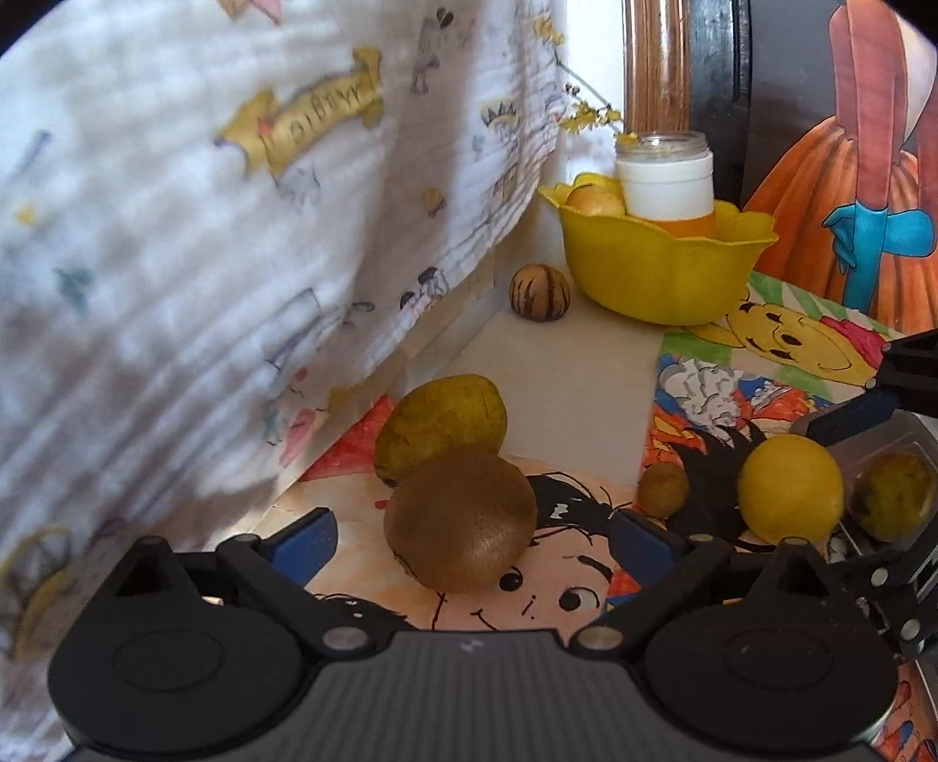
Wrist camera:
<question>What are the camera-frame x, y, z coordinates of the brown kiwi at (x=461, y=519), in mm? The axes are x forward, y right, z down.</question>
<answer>[159, -4, 43]</answer>
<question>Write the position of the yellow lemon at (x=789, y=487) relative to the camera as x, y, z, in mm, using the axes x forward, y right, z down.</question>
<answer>[158, 146, 38]</answer>
